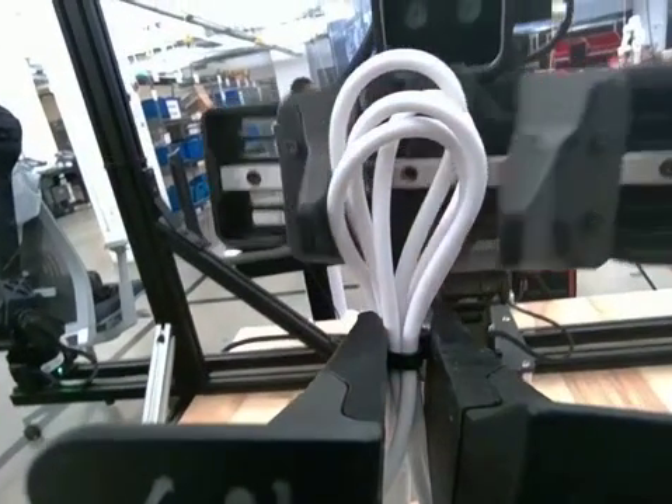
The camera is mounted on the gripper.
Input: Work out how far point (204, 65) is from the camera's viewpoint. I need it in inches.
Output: Close to 157.7 inches.
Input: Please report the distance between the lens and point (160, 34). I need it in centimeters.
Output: The camera is 388.6 centimeters from point (160, 34).
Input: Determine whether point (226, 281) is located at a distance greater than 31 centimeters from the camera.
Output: Yes
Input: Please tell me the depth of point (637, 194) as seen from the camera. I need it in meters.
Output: Approximately 0.134 meters.
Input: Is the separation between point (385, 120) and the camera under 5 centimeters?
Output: No
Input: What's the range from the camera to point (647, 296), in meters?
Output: Approximately 0.646 meters.
